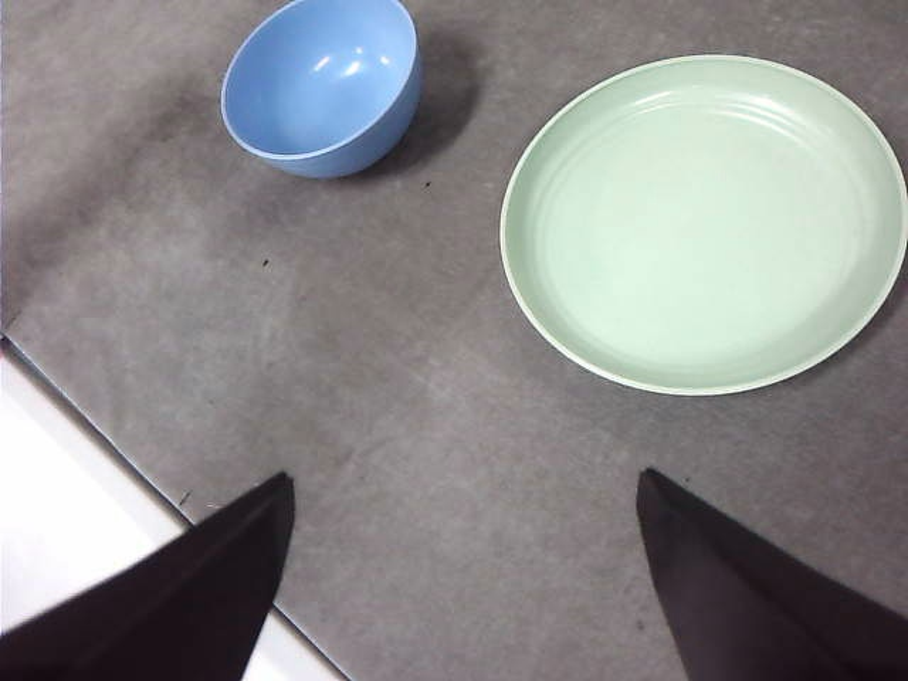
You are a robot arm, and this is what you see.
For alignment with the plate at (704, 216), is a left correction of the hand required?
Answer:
no
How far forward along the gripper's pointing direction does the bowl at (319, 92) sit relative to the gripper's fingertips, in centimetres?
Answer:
That'd be 39.1 centimetres.
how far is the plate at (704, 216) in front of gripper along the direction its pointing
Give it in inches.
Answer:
I'd say 9.9 inches.
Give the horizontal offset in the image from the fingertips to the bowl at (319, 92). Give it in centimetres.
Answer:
Roughly 10.5 centimetres left for the bowl at (319, 92).
